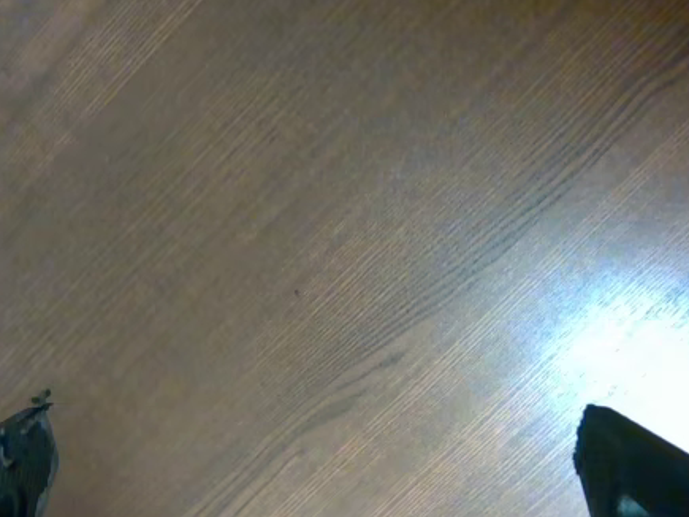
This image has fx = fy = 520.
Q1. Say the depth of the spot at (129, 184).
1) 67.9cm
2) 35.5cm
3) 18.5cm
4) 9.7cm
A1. 2) 35.5cm

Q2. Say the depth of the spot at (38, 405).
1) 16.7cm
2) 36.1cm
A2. 2) 36.1cm

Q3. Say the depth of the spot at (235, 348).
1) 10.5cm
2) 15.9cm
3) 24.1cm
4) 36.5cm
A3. 4) 36.5cm

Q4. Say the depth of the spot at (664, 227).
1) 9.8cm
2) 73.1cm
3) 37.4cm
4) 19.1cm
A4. 3) 37.4cm

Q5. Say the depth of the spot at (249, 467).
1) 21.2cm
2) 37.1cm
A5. 2) 37.1cm

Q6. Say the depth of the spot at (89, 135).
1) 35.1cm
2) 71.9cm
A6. 1) 35.1cm

